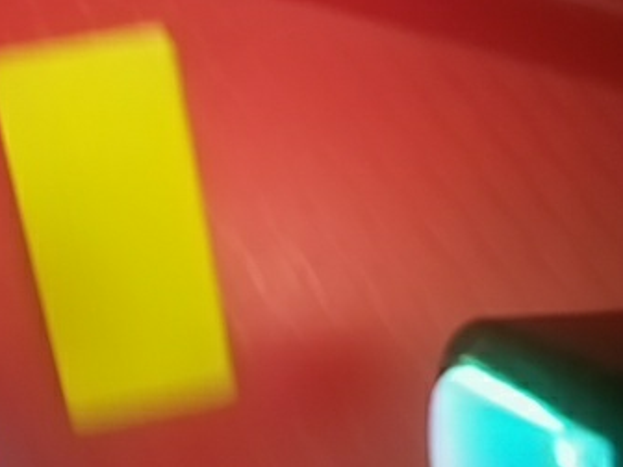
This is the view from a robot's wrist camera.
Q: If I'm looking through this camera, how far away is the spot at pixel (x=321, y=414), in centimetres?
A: 10.9 centimetres
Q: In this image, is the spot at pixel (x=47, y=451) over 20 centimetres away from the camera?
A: no
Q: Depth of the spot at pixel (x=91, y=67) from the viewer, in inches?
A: 3.4 inches
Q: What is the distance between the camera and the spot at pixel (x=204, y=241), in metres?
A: 0.098 metres
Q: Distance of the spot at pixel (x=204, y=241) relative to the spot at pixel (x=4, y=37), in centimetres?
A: 5.5 centimetres
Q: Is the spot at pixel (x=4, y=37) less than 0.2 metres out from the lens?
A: yes
